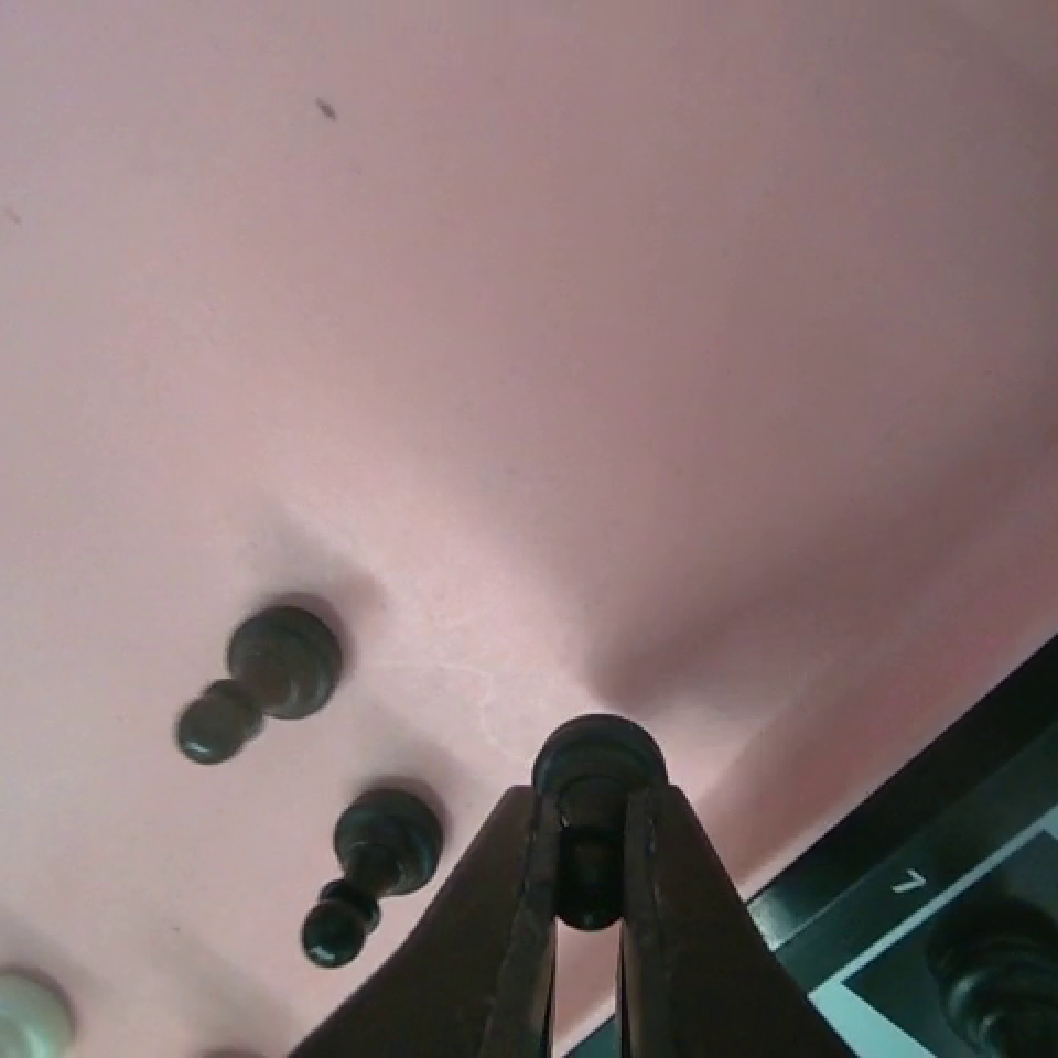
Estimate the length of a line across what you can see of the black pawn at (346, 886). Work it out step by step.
Actual span ~ 2.3 cm
Edges: (302, 932), (427, 804)
Span in the image = sqrt((427 - 302)**2 + (932 - 804)**2) = 179 px
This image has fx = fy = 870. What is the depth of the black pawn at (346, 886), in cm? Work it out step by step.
Distance from the camera = focal length * actual span / span in the image = 870 * 2.3 / 179 = 11.2 cm
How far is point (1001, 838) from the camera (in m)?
0.094
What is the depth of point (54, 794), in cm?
13.6
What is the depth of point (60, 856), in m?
0.140
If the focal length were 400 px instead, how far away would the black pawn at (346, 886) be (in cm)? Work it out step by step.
Distance from the camera = focal length * actual span / span in the image = 400 * 2.3 / 179 = 5.1 cm
